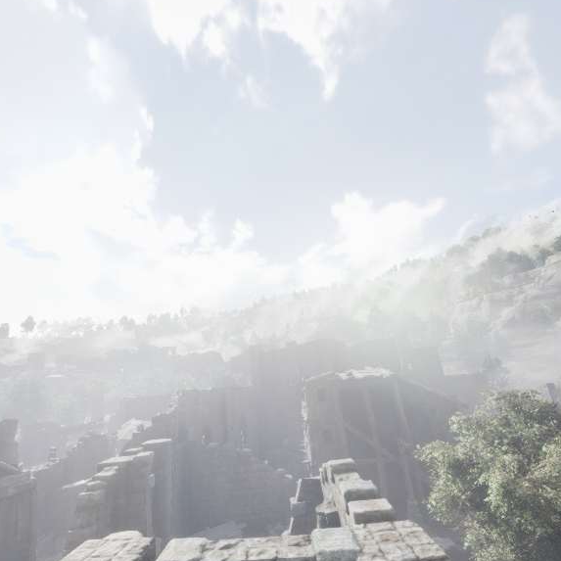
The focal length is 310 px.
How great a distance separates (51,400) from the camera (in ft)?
208

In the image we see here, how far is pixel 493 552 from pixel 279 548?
816 cm

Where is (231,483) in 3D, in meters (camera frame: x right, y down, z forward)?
(-3.39, 14.01, 21.88)

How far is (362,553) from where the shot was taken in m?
4.86

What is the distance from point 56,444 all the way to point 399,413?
46.6 metres

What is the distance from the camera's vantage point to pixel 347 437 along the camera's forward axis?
25049mm

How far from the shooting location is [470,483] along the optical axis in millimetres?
9608

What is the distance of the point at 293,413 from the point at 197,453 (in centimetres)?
1809

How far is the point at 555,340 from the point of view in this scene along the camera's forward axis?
261ft

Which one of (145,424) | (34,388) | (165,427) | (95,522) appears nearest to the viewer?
(95,522)

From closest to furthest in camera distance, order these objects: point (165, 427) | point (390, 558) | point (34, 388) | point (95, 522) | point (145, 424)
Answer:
point (390, 558) < point (95, 522) < point (165, 427) < point (145, 424) < point (34, 388)

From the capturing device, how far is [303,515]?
13454 mm

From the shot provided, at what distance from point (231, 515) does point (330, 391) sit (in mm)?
10503

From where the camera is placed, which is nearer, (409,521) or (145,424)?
(409,521)

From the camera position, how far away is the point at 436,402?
25.7 meters

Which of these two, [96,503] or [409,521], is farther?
[96,503]

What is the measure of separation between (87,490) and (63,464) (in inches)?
601

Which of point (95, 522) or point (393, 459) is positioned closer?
point (95, 522)

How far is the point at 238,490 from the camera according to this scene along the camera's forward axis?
21.7 meters

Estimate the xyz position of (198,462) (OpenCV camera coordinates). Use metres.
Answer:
(-5.83, 12.95, 22.35)

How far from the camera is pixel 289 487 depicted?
21.8m

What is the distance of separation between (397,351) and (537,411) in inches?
1459

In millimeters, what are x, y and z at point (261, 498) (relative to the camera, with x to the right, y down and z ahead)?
(-1289, 14813, 21572)
